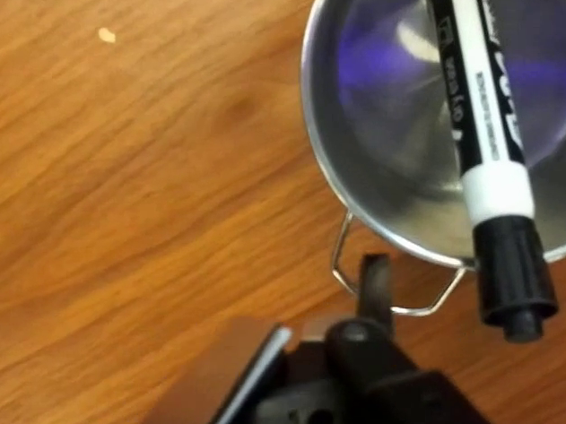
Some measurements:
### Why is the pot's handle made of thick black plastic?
It isn't; the handle I can see on the pot is a thin loop of metal wire.

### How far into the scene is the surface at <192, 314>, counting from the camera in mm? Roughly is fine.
259

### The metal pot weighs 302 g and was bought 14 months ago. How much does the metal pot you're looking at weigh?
The metal pot weighs 302 g.

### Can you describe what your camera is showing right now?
I'm looking down at a wooden surface with a shiny metal pot at the upper right, partly out of view. A black and white marker lies across the pot, with its black cap end sticking out past the rim. My gripper is at the bottom of the view, dark and blurry.

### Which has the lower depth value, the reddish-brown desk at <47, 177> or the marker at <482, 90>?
marker

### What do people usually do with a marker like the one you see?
Write or draw, often on a whiteboard.

